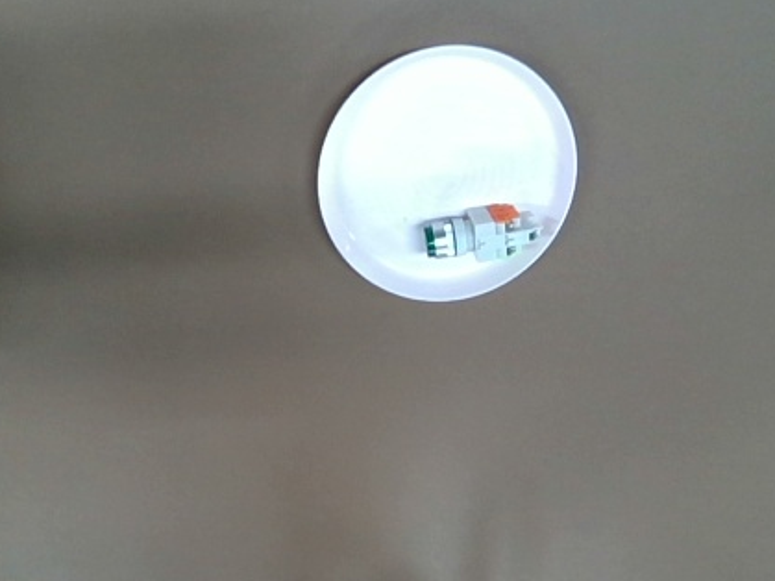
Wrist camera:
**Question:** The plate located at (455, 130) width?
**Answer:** Width-wise, the plate located at (455, 130) comes in at 18.5 cm.

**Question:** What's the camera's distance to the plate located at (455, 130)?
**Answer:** In camera coordinates, the plate located at (455, 130) has a depth of 50.5 cm.

